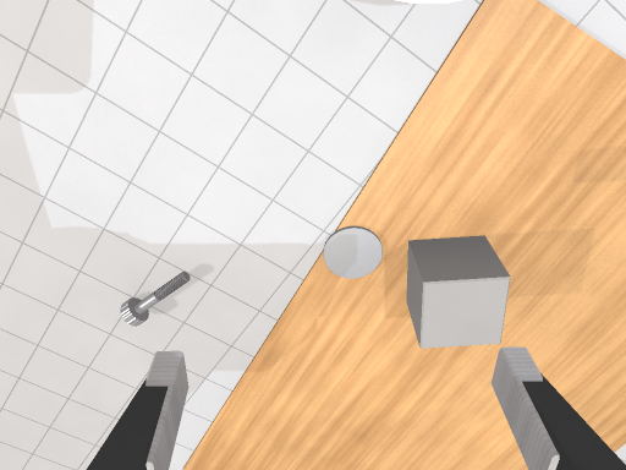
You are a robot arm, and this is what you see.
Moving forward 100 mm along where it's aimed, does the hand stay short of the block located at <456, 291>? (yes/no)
No.
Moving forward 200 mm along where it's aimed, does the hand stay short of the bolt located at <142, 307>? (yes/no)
No.
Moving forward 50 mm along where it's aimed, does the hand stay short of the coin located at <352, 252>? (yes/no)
Yes.
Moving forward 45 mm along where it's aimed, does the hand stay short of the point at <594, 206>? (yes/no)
Yes.
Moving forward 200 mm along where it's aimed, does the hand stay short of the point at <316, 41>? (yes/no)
No.
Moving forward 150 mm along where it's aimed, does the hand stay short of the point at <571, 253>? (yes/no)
No.
